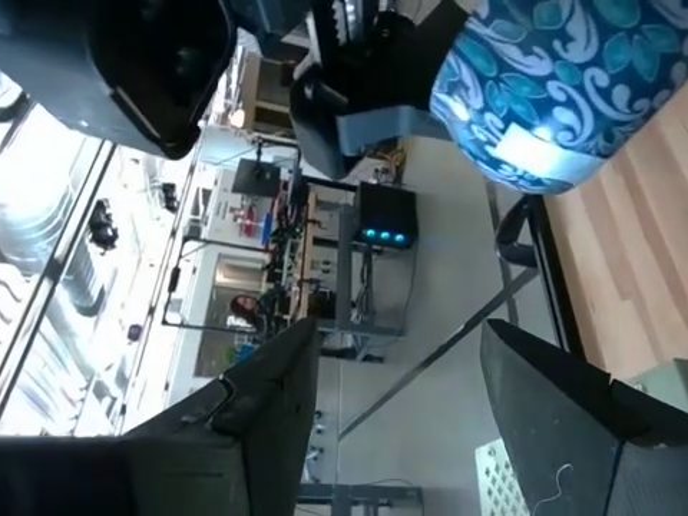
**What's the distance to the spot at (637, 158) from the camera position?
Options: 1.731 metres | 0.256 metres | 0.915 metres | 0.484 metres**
0.484 metres

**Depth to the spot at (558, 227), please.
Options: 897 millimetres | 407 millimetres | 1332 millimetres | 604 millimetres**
604 millimetres

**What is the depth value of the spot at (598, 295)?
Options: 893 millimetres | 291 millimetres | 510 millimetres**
510 millimetres

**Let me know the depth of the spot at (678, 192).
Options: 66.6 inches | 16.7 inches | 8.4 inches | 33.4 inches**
16.7 inches

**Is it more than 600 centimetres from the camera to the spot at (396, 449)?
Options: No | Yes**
No

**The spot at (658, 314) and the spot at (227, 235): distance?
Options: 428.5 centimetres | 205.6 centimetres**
428.5 centimetres

